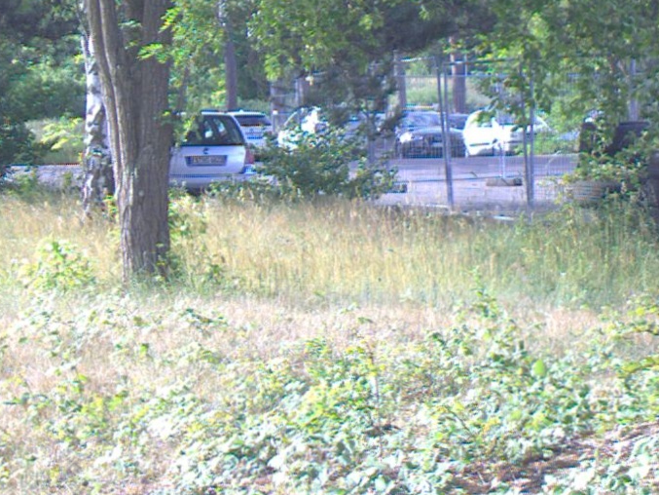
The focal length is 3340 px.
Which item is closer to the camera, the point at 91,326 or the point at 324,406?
the point at 324,406

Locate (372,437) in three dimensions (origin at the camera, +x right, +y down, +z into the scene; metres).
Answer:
(0.14, 0.61, 10.80)

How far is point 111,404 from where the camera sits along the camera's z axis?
14239mm

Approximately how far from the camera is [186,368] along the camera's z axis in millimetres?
15626

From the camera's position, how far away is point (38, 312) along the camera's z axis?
19.4 m

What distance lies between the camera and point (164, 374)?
15361mm

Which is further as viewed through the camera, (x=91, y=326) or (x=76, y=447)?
(x=91, y=326)

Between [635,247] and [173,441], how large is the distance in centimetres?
1184

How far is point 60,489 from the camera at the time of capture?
11605 millimetres

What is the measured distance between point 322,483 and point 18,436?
2.79 meters

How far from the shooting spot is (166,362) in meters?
15.9

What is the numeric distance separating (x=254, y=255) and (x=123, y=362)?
19.9ft

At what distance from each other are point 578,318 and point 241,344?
2389 millimetres

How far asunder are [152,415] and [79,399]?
67cm

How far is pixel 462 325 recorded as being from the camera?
17.8 m

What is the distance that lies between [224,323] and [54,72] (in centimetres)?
3063

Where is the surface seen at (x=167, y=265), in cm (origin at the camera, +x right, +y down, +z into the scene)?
(-106, 11, 2181)

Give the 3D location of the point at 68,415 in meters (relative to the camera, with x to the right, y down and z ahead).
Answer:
(-1.12, 0.71, 14.26)

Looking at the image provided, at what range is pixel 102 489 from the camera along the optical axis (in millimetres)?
11330

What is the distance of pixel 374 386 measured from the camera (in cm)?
1365
